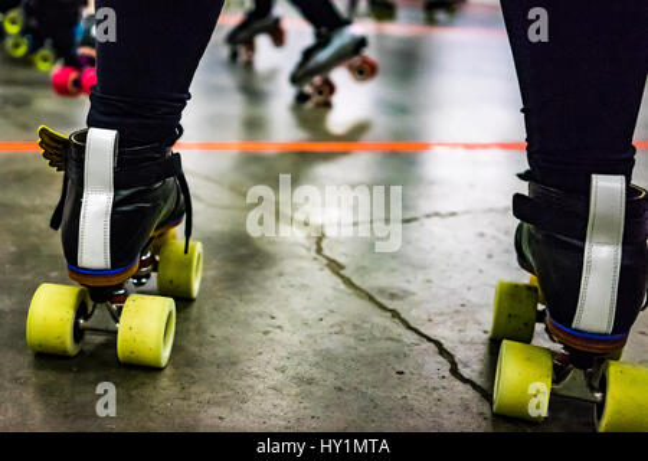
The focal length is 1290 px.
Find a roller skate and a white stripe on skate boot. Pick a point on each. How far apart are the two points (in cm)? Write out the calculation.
Roller skate: pixel (115, 248), depth: about 110.7 cm
White stripe on skate boot: pixel (602, 255), depth: about 102.9 cm
Gap in the image plane: about 39.9 cm
Depth gap = 110.7 - 102.9 = 7.8 cm
Distance = sqrt(gap in the image plane^2 + depth gap^2) = sqrt(39.9^2 + 7.8^2) = 40.7 cm
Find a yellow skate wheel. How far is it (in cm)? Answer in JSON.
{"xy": [523, 381], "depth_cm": 107.8}
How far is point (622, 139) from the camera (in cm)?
103.0
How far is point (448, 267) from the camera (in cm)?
141.8
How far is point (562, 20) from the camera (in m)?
1.01
